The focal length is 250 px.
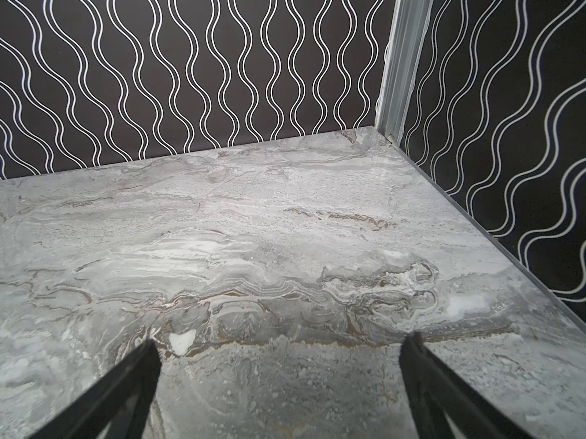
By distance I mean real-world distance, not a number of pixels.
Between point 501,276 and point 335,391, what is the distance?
0.173 m

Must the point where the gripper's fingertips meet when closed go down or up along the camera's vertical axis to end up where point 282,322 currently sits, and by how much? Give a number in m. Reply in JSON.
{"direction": "down", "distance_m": 0.029}

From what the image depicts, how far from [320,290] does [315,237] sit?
0.060 metres

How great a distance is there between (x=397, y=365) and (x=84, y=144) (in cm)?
54.3

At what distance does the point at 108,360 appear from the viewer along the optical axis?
0.181 meters

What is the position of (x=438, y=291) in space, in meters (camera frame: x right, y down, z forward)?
(0.122, 0.057, 0.215)

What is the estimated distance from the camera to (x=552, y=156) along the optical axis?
0.241m

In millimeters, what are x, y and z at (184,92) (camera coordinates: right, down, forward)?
(-182, -197, 393)

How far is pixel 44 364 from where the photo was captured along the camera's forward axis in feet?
0.589

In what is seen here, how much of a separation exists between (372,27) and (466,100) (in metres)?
0.183

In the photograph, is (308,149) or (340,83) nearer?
(308,149)

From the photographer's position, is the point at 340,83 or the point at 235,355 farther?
the point at 340,83

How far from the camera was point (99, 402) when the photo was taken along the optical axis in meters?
0.063

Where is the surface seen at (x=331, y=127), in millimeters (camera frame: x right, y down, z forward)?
(72, -168, 475)

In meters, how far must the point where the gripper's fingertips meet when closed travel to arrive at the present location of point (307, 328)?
0.107

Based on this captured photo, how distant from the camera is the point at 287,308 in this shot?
208mm

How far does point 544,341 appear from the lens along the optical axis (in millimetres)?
186

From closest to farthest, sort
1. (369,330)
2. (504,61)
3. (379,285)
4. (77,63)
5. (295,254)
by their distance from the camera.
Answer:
1. (369,330)
2. (379,285)
3. (295,254)
4. (504,61)
5. (77,63)

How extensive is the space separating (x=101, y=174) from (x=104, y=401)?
416 mm

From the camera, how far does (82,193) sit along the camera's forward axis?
1.109 ft

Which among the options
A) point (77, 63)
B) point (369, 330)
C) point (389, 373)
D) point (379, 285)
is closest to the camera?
point (389, 373)

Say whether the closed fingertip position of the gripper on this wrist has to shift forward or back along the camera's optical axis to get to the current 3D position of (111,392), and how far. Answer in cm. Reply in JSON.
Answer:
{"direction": "back", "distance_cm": 2.8}

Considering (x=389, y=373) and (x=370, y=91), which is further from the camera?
(x=370, y=91)

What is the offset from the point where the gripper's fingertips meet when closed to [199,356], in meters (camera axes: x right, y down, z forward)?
(-0.064, 0.048, 0.087)

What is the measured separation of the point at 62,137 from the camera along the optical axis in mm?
395

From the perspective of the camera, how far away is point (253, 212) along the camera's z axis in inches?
11.65

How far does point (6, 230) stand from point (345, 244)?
415 mm
